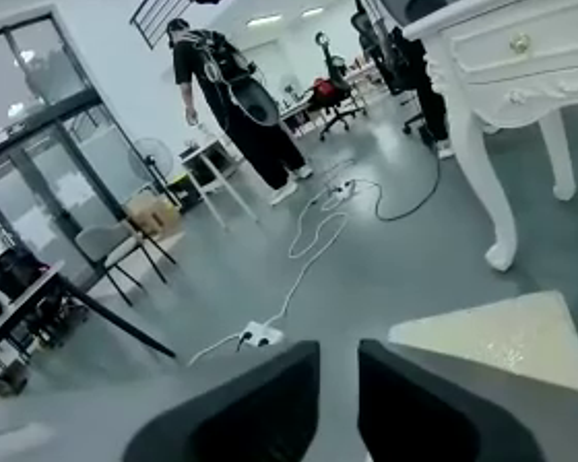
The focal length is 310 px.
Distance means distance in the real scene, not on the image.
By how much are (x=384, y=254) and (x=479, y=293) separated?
0.491 metres

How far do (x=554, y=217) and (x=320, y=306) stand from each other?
94.4cm

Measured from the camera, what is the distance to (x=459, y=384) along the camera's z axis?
7.2 centimetres

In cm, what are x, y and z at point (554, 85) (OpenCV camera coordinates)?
(39.8, -21.2, 33.6)

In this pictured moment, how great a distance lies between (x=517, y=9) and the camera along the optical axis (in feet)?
0.997

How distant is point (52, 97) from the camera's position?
14.262ft

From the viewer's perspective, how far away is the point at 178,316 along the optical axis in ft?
6.650

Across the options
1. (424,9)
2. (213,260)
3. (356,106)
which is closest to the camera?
(424,9)

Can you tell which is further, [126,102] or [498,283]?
[126,102]

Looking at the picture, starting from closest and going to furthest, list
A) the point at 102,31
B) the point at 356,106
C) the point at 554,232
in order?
1. the point at 554,232
2. the point at 356,106
3. the point at 102,31

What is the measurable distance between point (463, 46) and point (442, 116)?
1252 millimetres

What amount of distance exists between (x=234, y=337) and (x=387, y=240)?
0.844 meters

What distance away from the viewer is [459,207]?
1208mm

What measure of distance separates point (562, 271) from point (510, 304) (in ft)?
1.914

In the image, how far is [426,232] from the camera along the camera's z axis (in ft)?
4.032

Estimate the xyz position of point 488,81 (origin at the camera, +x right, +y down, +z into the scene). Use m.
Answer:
(0.352, -0.262, 0.444)

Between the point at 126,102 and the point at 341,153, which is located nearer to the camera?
the point at 341,153

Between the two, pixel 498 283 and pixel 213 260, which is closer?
pixel 498 283

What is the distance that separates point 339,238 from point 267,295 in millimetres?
476

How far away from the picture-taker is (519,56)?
1.165ft

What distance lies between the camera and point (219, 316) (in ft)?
5.657

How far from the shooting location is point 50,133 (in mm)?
4318

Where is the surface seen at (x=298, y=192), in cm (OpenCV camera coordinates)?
(7.4, -31.8, 260.8)
